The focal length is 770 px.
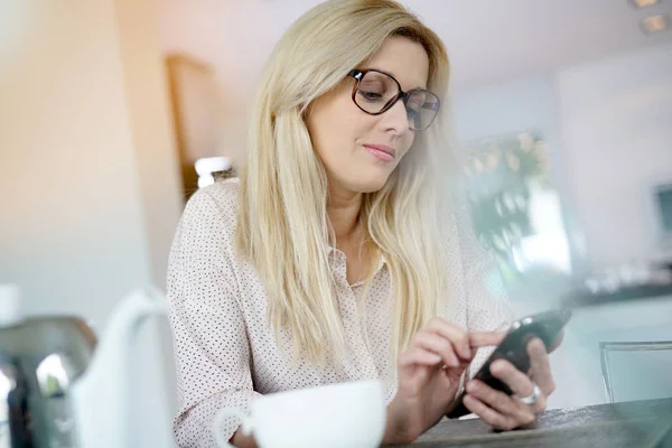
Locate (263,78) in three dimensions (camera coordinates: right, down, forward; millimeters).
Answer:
(-82, -165, 873)

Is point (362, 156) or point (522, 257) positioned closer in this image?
point (362, 156)

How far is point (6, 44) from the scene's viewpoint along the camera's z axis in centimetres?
132

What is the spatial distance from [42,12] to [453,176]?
0.79 m

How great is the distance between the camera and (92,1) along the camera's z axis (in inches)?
52.7

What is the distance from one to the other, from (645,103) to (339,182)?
679mm

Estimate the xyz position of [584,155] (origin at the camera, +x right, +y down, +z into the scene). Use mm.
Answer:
(394, -109, 1216)

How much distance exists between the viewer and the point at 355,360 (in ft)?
2.80

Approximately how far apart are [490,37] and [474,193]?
31cm

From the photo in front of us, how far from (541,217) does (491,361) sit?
0.65 m

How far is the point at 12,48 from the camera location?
132 centimetres

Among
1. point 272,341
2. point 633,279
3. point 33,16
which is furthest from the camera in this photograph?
point 33,16

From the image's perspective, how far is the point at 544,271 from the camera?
120cm

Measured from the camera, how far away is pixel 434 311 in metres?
0.90

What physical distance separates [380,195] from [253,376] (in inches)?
10.4

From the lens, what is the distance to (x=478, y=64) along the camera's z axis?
1215mm

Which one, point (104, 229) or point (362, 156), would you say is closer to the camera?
point (362, 156)

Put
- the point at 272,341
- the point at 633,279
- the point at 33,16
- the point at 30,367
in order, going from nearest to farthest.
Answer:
the point at 30,367
the point at 272,341
the point at 633,279
the point at 33,16

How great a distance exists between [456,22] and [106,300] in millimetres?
736

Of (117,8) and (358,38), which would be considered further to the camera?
(117,8)

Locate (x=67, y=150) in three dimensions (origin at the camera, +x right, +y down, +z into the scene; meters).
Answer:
(-0.46, -0.13, 1.32)

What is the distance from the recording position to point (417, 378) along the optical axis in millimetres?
621

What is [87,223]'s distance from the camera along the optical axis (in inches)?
53.2
